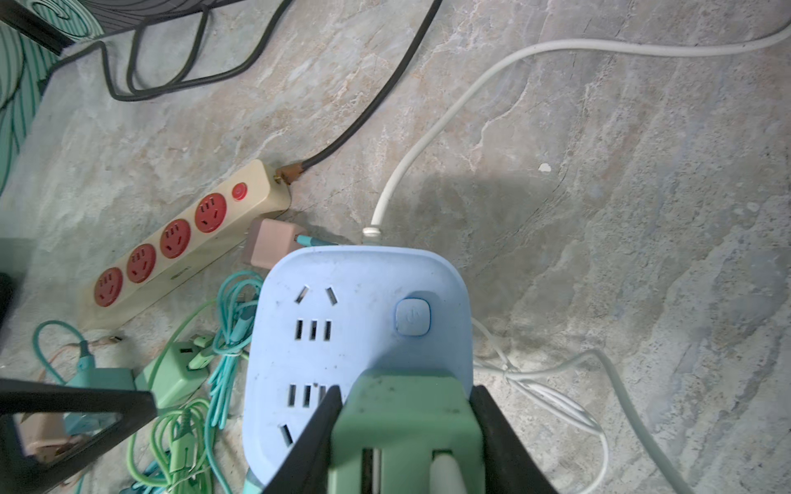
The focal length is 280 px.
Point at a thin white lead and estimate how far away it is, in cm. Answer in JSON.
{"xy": [443, 471], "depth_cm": 6.5}
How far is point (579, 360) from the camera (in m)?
0.18
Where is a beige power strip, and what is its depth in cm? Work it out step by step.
Pixel: (180, 243)
Opposite edges: (80, 322), (274, 181)
Apparent size = √((274 - 80)² + (322 - 181)²) = 240 px
Actual size ≈ 24.2 cm
Depth = focal length × actual size / apparent size = 280 × 24.2 / 240 = 28.2 cm
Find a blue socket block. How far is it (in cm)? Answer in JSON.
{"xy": [355, 299], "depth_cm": 12.0}
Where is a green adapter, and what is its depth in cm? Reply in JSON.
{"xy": [403, 427], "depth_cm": 7.5}
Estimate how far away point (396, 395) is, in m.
0.09
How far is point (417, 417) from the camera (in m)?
0.08
